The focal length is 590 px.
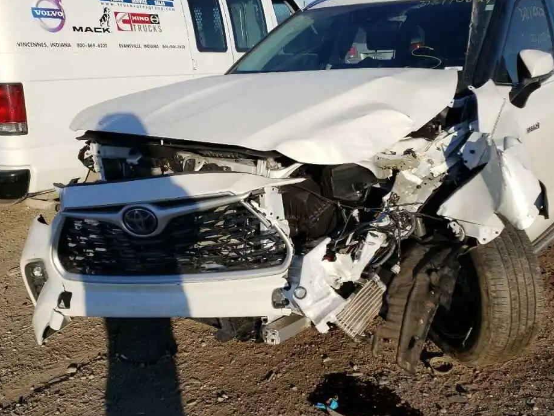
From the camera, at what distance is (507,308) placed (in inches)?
115

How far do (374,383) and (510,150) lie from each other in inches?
54.4

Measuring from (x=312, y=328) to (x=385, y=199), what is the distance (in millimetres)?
1194

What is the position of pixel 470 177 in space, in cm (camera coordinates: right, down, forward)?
(93, -14, 284)

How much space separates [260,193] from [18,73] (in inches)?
121

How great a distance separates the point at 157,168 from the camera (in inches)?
124

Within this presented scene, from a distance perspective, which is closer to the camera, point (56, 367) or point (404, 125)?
point (404, 125)

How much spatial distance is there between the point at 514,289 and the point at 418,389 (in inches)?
28.2

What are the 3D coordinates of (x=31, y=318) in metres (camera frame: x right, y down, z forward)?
(-1.70, 0.76, 3.99)

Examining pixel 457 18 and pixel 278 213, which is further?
pixel 457 18

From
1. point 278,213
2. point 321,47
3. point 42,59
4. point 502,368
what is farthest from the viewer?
point 42,59

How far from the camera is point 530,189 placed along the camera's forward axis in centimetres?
275

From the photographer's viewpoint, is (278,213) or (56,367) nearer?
(278,213)

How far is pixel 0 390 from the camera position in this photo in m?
3.17

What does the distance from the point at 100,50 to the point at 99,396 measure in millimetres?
3574

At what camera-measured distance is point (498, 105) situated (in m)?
3.16

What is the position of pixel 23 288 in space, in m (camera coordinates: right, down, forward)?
(-1.96, 0.62, 4.48)

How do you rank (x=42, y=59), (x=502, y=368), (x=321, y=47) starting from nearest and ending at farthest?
(x=502, y=368) → (x=321, y=47) → (x=42, y=59)

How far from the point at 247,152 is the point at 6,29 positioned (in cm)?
311

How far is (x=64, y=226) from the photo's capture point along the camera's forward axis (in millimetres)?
2942

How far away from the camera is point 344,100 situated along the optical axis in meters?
2.91

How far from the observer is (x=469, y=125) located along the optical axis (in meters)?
3.01

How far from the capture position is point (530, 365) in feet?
10.7
